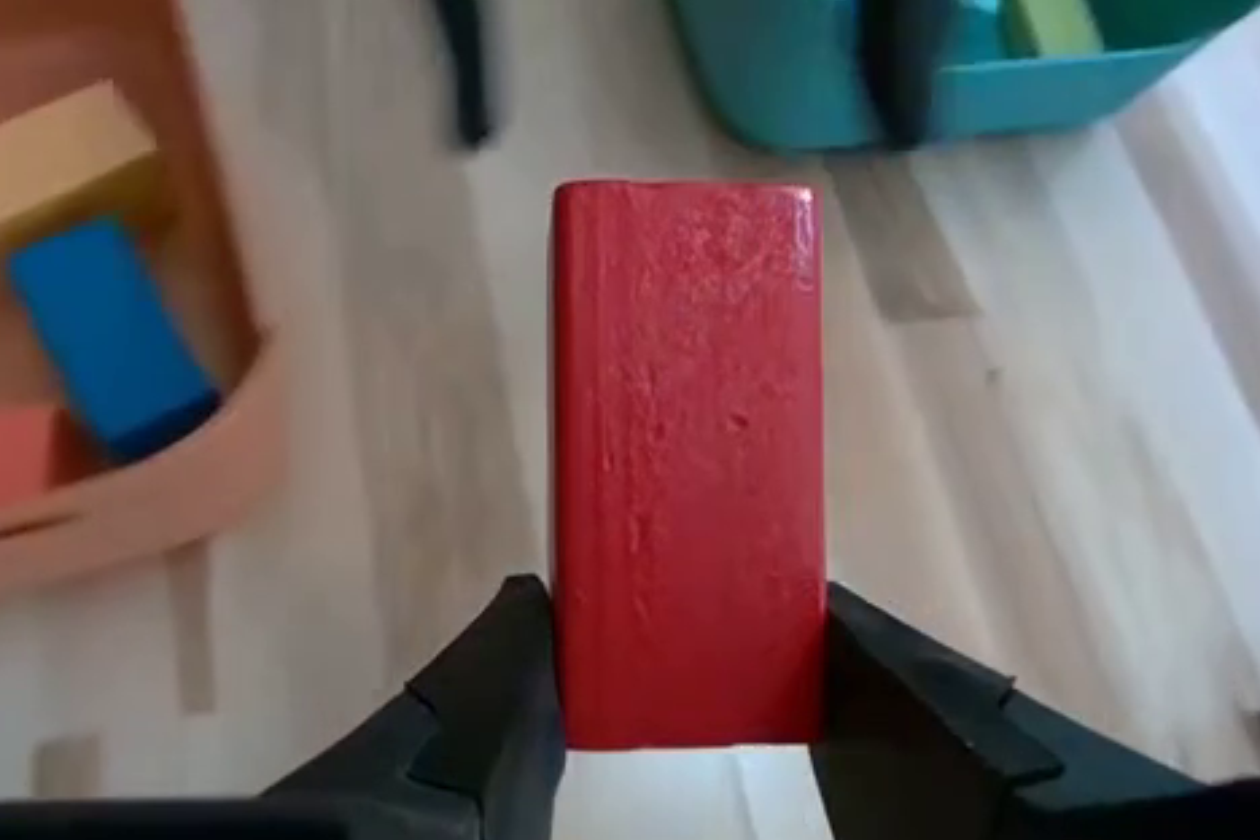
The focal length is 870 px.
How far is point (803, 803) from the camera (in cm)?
23.8
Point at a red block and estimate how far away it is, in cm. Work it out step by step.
Pixel: (685, 259)
Edges: (687, 184), (687, 744)
Apparent span = 744 - 184 = 560 px
Actual span ~ 5.8 cm
Distance = focal length * actual span / apparent span = 870 * 5.8 / 560 = 9.0 cm
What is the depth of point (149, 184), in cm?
24.9
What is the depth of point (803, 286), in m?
0.091
